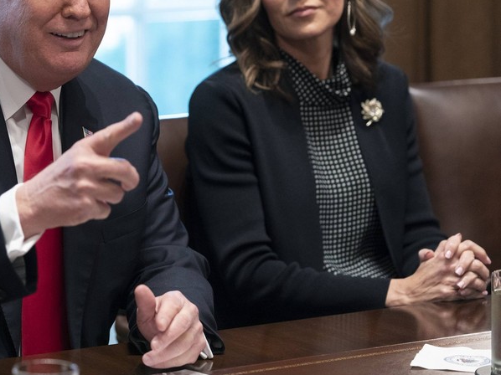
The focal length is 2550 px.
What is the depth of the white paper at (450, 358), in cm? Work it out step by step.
Opposite edges: (414, 356), (490, 361)
True span ≈ 9.4 cm
Span in pixels = √((490 - 414)² + (361 - 356)²) = 76 px
Distance from the camera = focal length · true span / span in pixels = 2550 · 9.4 / 76 = 315.4 cm
